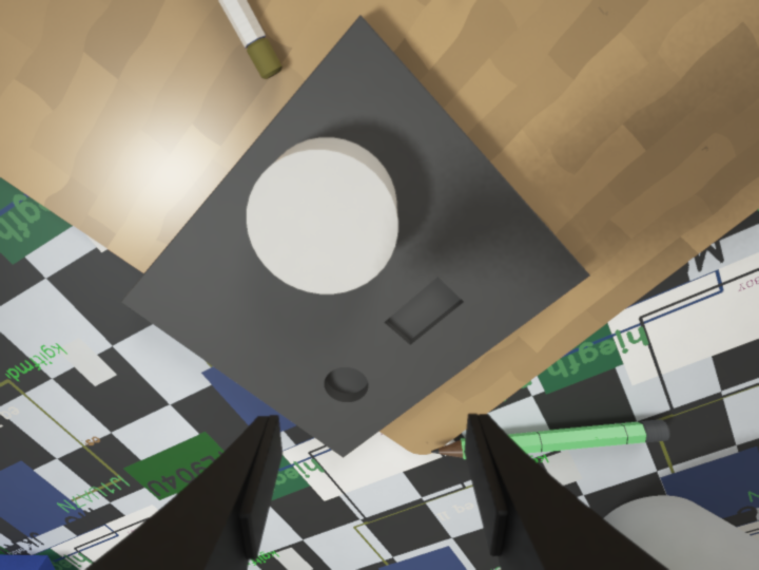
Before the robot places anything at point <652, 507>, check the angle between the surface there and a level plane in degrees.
About 62°.
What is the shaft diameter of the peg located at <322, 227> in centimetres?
About 4.9 cm.
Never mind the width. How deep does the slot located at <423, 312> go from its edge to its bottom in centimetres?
About 0.4 cm.
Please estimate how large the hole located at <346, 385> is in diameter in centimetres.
About 2.0 cm.
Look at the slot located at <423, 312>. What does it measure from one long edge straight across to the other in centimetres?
About 1.6 cm.
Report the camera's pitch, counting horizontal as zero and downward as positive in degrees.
About 63°.
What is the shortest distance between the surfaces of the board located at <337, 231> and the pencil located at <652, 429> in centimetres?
About 3.2 cm.
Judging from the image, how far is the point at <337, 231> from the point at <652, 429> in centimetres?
About 18.3 cm.
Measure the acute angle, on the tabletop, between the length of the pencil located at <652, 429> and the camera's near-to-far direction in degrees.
About 80°.
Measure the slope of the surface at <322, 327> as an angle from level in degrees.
About 0°.
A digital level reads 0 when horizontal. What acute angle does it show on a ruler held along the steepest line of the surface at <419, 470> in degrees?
About 0°.
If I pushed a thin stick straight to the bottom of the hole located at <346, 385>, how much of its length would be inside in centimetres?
About 0.6 cm.
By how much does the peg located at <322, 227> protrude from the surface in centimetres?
About 2.2 cm.
